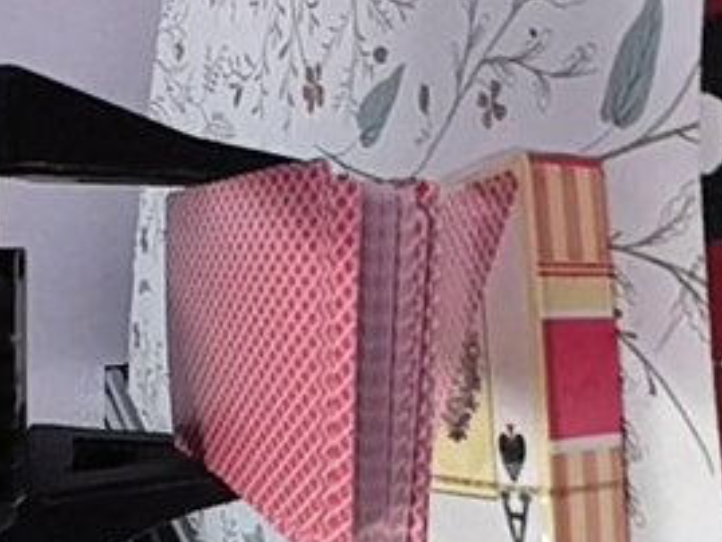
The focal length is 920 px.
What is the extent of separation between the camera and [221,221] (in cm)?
18.0

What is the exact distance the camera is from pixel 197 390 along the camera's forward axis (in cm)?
19.4

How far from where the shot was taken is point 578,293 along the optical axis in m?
0.181

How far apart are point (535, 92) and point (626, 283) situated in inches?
2.11

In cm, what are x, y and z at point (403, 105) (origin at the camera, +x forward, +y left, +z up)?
(26.4, -1.2, 4.8)

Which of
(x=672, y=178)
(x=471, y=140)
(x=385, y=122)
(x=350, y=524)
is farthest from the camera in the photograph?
(x=385, y=122)

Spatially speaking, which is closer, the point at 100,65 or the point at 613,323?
the point at 613,323

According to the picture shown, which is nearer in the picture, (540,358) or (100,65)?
(540,358)

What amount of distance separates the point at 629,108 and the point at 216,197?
0.085 metres

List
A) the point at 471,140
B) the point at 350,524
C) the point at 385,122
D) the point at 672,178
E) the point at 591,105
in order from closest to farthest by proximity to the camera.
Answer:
the point at 350,524 < the point at 672,178 < the point at 591,105 < the point at 471,140 < the point at 385,122

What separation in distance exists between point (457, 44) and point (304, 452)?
130mm

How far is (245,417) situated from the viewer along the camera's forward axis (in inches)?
6.74

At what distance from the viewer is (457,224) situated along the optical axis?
0.663 feet

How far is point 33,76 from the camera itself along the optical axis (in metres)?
0.177

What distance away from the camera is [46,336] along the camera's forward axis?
62.9 centimetres

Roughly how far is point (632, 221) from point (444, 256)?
0.045 m

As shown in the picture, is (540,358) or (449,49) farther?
(449,49)

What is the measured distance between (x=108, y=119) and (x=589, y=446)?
0.118 metres

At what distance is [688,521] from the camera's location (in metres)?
0.165

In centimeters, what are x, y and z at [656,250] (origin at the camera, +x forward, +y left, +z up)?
(17.4, -5.8, 0.5)

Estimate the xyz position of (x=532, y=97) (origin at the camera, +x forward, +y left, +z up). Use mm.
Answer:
(209, -39, 41)

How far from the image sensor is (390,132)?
0.270 m

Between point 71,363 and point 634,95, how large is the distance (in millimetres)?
544
